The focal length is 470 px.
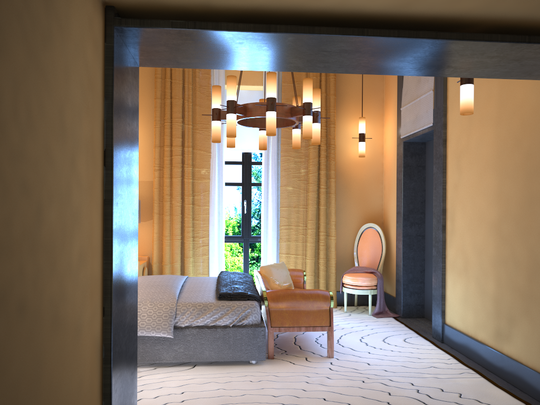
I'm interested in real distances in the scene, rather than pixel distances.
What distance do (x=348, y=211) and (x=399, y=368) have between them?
2.94 m

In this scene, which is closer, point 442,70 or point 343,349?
point 442,70

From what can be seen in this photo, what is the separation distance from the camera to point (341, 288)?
611cm

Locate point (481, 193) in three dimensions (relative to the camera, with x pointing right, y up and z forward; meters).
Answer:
(1.81, 0.16, 4.00)

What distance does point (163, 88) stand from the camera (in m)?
6.10

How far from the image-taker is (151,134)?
6.24m

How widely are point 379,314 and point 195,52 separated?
14.5ft

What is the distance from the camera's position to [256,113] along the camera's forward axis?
165 inches

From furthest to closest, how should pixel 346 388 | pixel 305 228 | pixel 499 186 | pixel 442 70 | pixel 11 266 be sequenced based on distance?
pixel 305 228 > pixel 499 186 > pixel 346 388 > pixel 442 70 > pixel 11 266

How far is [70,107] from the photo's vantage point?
5.31 feet

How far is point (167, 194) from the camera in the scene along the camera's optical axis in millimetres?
6040

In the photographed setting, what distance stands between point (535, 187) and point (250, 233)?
3.98 metres

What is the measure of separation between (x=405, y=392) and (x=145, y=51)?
282 centimetres

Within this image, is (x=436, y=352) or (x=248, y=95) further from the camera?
(x=248, y=95)

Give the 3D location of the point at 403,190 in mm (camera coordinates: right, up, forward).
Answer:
(1634, 272, 5714)

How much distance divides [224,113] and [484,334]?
3023mm

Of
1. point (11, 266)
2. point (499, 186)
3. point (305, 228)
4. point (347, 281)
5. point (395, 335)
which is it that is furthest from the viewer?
point (305, 228)

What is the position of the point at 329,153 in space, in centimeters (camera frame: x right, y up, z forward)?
(80, 79, 628)

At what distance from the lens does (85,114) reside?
1786 millimetres

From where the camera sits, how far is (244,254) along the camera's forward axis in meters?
6.62

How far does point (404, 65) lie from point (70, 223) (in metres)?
1.91

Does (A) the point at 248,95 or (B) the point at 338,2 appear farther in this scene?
(A) the point at 248,95

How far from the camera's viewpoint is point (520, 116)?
3.47 metres
